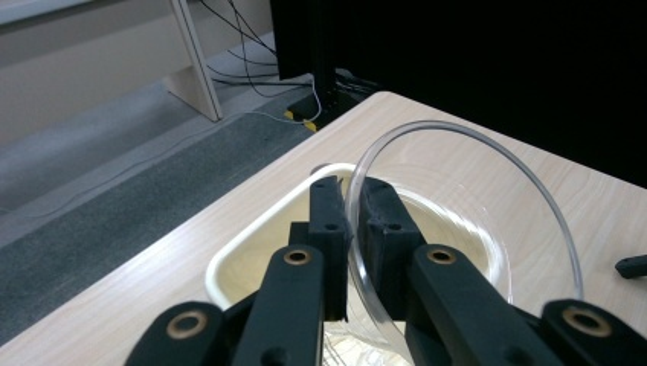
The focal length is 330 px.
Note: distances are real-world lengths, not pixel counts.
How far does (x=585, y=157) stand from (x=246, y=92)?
1.684 meters

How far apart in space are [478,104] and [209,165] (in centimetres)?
117.9

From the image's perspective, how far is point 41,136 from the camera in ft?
6.023

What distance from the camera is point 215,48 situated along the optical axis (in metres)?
1.664

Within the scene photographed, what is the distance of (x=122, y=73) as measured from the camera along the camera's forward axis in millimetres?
1391

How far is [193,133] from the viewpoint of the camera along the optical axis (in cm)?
175.6

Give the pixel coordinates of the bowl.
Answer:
[473,206]

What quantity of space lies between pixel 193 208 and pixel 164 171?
0.314 metres

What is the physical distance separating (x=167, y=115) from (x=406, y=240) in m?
2.084

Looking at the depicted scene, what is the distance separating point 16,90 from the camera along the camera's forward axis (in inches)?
46.45

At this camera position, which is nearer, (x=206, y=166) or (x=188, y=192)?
(x=188, y=192)

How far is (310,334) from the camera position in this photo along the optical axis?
0.170 ft

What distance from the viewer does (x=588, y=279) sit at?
35.1cm

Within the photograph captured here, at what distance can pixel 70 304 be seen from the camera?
373mm

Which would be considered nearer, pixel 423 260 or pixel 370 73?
pixel 423 260

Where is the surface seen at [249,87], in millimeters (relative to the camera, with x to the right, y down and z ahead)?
(-457, -591, 2041)

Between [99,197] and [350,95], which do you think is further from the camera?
[350,95]

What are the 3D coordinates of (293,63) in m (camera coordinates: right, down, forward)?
(-0.158, -0.636, 1.752)
